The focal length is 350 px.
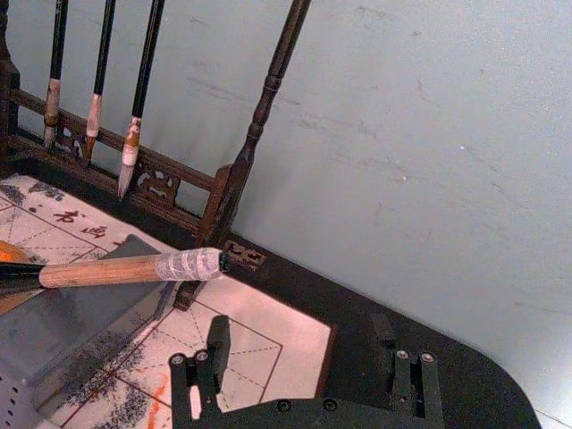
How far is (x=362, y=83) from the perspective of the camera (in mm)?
361

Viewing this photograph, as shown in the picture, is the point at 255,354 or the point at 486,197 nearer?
the point at 255,354

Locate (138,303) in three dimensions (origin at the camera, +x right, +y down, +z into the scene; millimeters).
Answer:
(-97, 59, 233)

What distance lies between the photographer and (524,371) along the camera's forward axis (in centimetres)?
42.4

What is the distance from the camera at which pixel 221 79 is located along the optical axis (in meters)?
0.401

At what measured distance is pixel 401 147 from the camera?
1.223 ft

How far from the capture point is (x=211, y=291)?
348mm

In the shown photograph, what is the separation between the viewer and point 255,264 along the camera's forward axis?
1.349 feet

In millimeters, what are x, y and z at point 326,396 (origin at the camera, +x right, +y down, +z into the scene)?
(36, 151, 291)

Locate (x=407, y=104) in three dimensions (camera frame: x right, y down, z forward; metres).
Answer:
(0.125, -0.113, 0.356)

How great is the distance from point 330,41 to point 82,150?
0.267 metres

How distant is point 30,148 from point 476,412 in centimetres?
50.6

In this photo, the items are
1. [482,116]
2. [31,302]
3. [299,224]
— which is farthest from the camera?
[299,224]

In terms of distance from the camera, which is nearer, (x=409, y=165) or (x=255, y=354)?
(x=255, y=354)

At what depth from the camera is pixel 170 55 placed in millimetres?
407

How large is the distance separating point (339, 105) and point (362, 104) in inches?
0.96

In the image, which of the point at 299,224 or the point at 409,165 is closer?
the point at 409,165

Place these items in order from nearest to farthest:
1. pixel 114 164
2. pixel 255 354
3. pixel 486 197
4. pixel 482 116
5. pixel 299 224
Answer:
1. pixel 255 354
2. pixel 482 116
3. pixel 486 197
4. pixel 299 224
5. pixel 114 164

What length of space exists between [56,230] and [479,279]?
1.497ft

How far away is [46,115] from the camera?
1.033 feet

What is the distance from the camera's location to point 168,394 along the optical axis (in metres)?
0.244

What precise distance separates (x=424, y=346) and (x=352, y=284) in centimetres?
10.7

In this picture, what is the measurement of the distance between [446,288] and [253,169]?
271 millimetres
